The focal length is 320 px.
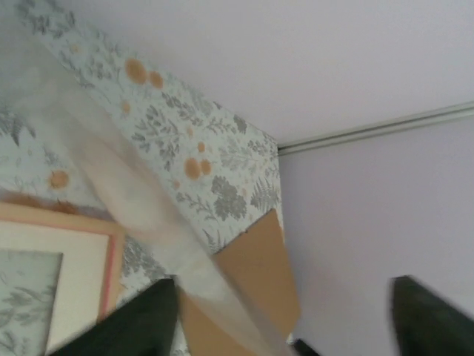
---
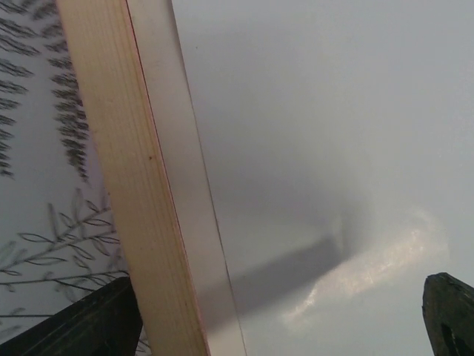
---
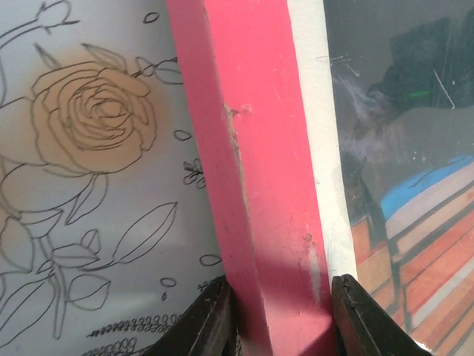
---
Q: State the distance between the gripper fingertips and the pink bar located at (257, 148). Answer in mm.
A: 47
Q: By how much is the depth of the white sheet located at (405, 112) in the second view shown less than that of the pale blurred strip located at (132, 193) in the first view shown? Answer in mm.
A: 317
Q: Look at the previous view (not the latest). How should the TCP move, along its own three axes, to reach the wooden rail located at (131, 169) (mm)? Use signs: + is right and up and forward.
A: [-34, 43, -8]
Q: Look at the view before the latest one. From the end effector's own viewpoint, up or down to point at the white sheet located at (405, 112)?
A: up
